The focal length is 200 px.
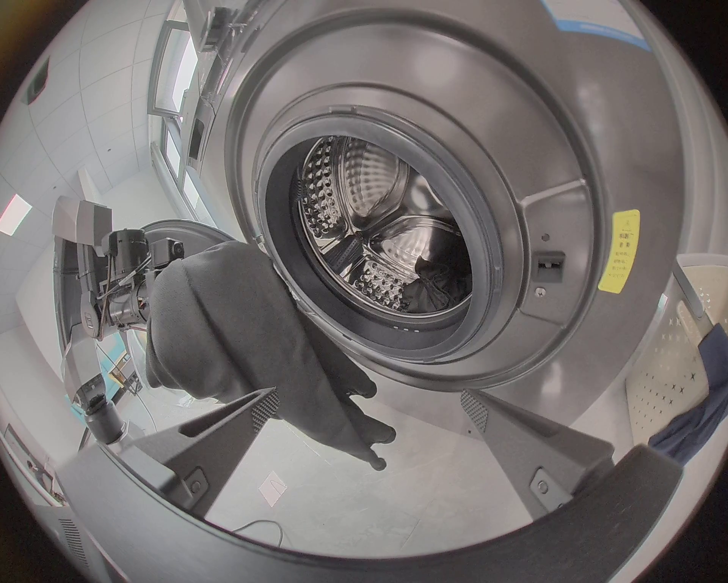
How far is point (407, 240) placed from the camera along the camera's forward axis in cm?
50.0

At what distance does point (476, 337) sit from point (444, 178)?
0.145 meters

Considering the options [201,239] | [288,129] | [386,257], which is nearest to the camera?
[288,129]

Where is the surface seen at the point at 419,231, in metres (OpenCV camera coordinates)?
(0.136, -0.145, 0.461)

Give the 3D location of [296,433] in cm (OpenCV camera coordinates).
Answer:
(-20.0, 42.3, 48.8)

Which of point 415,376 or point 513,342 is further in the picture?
point 415,376

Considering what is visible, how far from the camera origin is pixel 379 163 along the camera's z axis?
40.5cm

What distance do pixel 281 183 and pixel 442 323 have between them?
0.969 ft

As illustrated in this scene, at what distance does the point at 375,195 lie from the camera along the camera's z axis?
467 millimetres

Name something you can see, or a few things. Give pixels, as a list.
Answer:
- basket (675,364)

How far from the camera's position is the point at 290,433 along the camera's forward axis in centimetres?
49.0

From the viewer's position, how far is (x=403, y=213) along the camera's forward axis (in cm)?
44.9

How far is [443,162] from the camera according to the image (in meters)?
0.100

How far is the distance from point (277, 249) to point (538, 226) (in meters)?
0.320

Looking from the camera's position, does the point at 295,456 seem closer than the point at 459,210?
No

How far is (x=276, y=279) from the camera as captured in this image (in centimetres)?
19.3

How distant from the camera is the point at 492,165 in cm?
8.6

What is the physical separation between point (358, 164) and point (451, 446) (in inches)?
27.62
